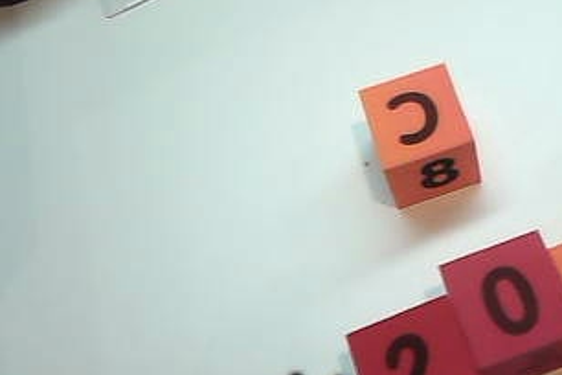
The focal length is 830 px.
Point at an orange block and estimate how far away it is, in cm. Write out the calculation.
Pixel: (423, 136)
Edge pixels: (402, 76), (440, 193)
Span in the image = sqrt((440 - 402)^2 + (193 - 76)^2) = 123 px
Real span: about 6.8 cm
Depth = focal length * real span / span in the image = 830 * 6.8 / 123 = 45.9 cm
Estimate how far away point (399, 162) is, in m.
0.42
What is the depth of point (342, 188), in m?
0.48
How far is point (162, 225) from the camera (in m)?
0.48
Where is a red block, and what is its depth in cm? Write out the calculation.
Pixel: (513, 302)
Edge pixels: (490, 248), (540, 374)
Span in the image = sqrt((540 - 490)^2 + (374 - 248)^2) = 136 px
Real span: about 6.4 cm
Depth = focal length * real span / span in the image = 830 * 6.4 / 136 = 39.1 cm
